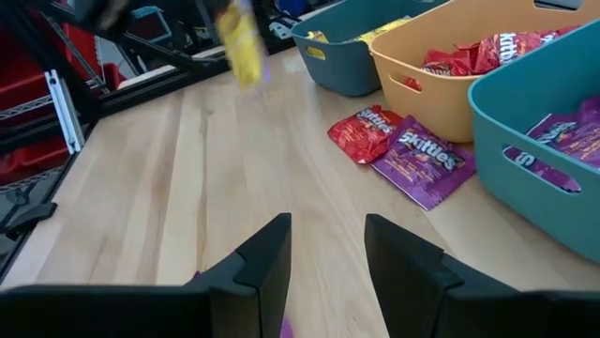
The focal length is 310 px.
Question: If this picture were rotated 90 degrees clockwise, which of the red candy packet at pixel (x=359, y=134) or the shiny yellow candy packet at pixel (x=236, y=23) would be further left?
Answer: The red candy packet.

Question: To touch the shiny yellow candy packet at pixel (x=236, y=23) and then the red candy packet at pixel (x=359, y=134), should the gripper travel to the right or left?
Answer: Right.

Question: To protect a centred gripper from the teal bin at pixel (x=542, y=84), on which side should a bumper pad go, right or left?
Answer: Right.

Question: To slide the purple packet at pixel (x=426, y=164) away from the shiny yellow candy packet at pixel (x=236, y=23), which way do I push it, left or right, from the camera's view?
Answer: Right.

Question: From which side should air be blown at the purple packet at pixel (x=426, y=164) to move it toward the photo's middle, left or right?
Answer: Right.

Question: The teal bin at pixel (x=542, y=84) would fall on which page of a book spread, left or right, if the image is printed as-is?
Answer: Right.

